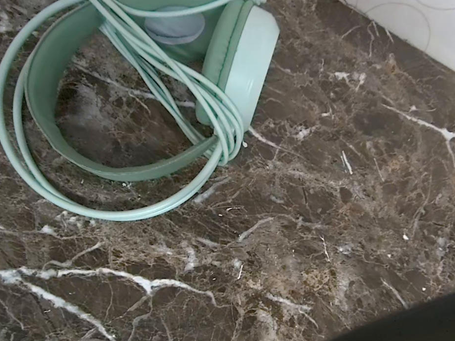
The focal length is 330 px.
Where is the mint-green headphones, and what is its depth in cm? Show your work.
Location: (168, 10)
Edges: (36, 15), (263, 80)
Span in the image = √((263 − 36)² + (80 − 15)²) = 236 px
Actual span ≈ 17.9 cm
Distance from the camera = focal length × actual span ÷ span in the image = 330 × 17.9 ÷ 236 = 25.0 cm
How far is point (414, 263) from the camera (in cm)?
37.3
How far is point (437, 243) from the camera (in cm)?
38.8
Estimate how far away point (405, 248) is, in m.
0.373
